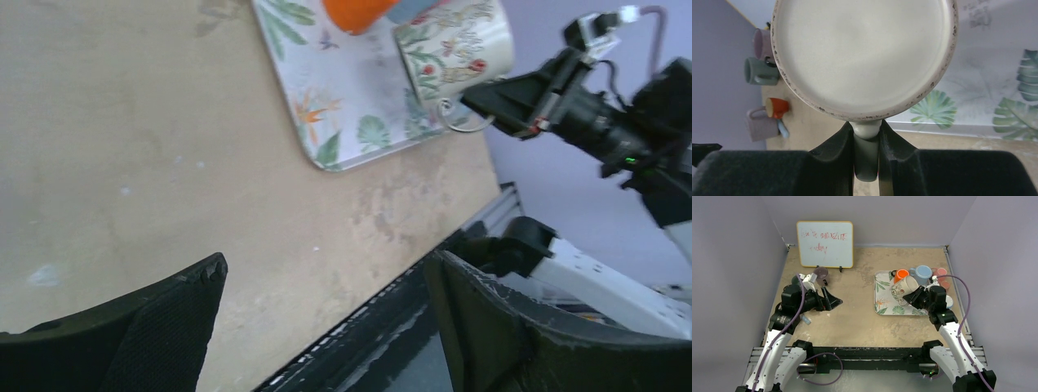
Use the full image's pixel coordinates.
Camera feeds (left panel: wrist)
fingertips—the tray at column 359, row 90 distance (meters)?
about 0.413 meters

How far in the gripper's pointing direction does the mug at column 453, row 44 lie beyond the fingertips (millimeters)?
about 291 millimeters

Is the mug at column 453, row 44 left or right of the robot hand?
right

